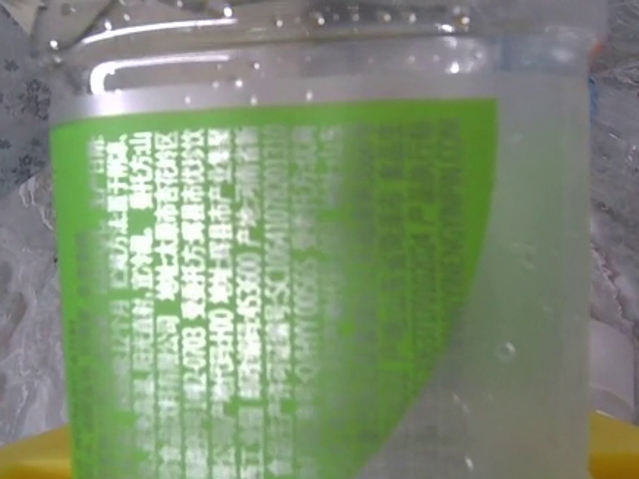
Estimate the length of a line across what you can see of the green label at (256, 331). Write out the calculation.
True size ≈ 3.7 cm
Edges: (64, 344), (455, 319)
Size in pixels = √((455 - 64)² + (344 - 319)²) = 392 px
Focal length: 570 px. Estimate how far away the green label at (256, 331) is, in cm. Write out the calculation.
Distance = focal length × true size / size in pixels = 570 × 3.7 / 392 = 5.4 cm
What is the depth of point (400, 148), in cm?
5.0
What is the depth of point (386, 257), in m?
0.050
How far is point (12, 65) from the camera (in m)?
0.581
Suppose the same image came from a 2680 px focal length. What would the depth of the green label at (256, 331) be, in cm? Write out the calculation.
Distance = focal length × true size / size in pixels = 2680 × 3.7 / 392 = 25.3 cm
